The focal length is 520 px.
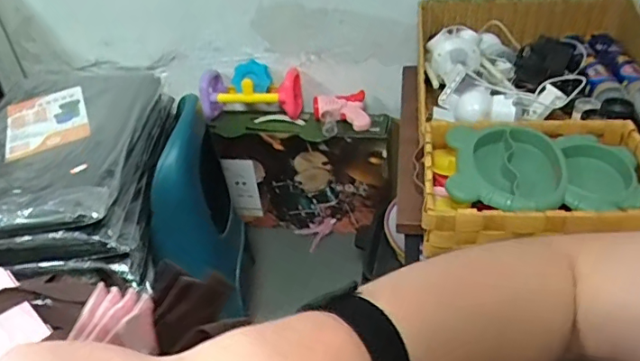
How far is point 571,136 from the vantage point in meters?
0.816

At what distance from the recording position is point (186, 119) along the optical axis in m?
0.966

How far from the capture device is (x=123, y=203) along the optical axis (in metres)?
0.846

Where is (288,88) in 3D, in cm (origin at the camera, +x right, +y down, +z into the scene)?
(-7.7, -22.6, 129.1)

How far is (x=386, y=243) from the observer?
49.38 inches

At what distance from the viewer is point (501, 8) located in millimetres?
1208

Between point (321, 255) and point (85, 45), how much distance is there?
0.861m

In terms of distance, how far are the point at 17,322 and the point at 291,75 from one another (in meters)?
0.909

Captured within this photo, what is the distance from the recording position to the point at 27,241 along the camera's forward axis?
0.778 m

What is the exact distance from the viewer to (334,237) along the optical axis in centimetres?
144.0

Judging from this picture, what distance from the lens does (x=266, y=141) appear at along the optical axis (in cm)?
134.8

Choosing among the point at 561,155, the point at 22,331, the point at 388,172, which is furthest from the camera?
the point at 388,172

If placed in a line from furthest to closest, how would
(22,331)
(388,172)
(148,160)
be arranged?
1. (388,172)
2. (148,160)
3. (22,331)

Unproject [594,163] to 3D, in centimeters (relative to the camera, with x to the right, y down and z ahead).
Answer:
(41.0, -2.5, 77.9)

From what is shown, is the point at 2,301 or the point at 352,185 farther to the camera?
the point at 352,185

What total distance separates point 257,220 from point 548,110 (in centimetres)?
88.2

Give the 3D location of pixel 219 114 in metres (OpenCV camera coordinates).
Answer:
(-0.275, -0.181, 1.427)

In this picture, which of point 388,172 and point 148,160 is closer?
point 148,160

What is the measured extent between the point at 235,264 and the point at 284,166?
39.4cm

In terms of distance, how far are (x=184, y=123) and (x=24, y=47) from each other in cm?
79.7

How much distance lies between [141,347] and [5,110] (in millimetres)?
965

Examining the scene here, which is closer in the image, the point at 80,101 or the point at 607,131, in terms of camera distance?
the point at 607,131

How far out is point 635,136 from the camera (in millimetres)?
803
